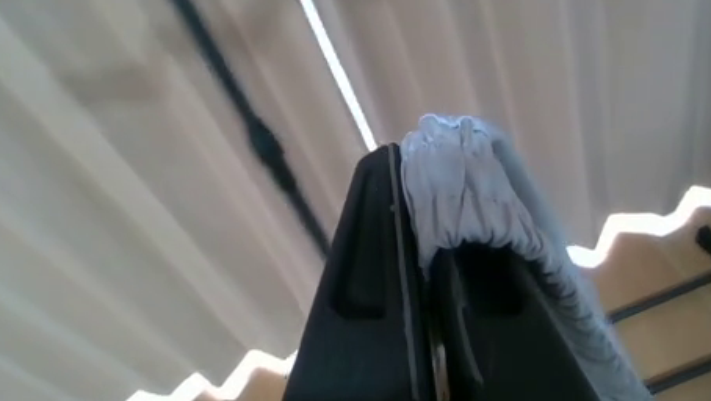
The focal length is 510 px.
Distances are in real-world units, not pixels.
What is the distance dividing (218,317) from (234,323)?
0.039 metres

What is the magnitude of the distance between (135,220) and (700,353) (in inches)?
44.33

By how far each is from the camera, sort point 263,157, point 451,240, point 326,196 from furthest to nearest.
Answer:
point 326,196, point 263,157, point 451,240

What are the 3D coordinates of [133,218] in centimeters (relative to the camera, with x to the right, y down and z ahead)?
(-41.4, 3.1, 98.5)

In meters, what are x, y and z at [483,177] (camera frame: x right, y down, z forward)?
(0.027, -0.005, 0.110)

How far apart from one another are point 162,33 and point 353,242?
0.730 meters

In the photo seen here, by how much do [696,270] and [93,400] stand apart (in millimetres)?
1474

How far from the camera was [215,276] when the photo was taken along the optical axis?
108.9cm

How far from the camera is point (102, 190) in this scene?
938 mm

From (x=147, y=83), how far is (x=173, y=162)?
0.492 feet

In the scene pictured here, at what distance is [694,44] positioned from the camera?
91.6cm

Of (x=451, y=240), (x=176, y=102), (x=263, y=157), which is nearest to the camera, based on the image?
(x=451, y=240)

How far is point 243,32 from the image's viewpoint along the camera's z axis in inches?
31.55

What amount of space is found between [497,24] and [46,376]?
1.271 metres

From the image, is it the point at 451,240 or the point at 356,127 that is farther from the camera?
the point at 356,127

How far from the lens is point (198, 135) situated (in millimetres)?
872

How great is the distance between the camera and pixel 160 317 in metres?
1.163

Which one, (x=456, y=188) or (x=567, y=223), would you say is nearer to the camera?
(x=456, y=188)

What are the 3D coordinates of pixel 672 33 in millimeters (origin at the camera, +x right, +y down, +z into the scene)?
(560, -295, 896)

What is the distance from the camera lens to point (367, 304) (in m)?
0.091

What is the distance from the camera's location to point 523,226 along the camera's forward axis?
103 millimetres

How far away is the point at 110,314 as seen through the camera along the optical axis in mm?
1128

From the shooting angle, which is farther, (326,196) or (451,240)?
(326,196)
